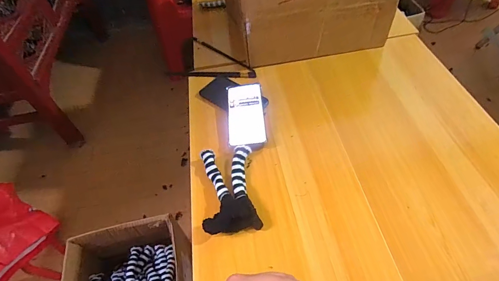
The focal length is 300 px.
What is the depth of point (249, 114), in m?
0.628
